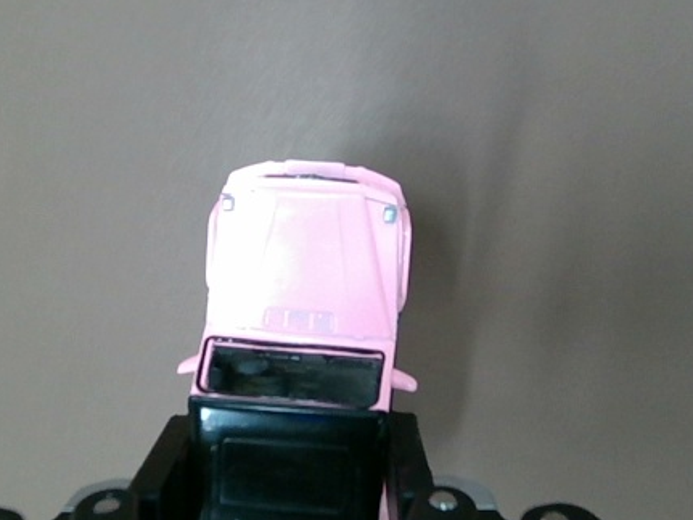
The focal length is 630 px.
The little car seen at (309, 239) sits 5.9 inches from the camera.
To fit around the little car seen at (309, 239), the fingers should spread 1.9 inches.
